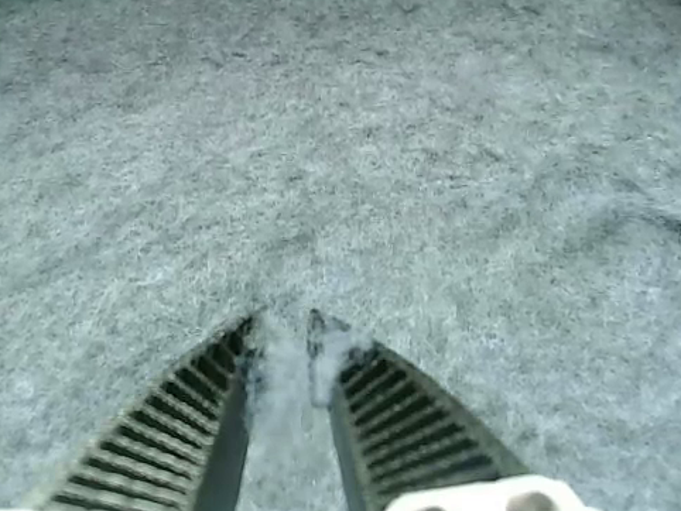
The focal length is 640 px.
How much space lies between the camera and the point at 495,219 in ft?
0.718

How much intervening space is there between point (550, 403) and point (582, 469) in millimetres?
19

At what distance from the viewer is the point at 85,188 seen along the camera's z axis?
21.8 centimetres

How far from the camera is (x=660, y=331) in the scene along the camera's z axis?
0.201 m

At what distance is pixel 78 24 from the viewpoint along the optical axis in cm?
26.1

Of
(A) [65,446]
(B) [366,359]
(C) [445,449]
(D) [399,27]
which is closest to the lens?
(C) [445,449]

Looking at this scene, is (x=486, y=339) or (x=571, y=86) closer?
(x=486, y=339)

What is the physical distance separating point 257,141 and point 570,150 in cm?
11.4

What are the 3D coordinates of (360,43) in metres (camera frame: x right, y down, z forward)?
(0.008, -0.088, 0.262)

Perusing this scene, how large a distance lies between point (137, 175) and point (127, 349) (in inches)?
2.60

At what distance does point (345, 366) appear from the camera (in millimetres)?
118

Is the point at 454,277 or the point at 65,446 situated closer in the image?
the point at 65,446

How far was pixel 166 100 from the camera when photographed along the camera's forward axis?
241 millimetres

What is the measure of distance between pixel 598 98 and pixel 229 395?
0.203m

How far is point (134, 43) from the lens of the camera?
25.7 cm

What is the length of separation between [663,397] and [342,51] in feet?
0.552

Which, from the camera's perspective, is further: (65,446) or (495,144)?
(495,144)

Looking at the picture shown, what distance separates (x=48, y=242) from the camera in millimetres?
206

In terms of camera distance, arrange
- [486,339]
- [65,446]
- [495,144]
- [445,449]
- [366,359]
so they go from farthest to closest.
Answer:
[495,144] > [486,339] > [65,446] > [366,359] > [445,449]

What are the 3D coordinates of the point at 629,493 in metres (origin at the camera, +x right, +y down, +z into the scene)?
(0.076, 0.063, 0.176)

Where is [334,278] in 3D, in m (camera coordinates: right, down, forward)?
(-0.002, 0.007, 0.204)

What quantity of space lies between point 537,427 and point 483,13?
0.579 ft

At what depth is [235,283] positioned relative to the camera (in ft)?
0.659
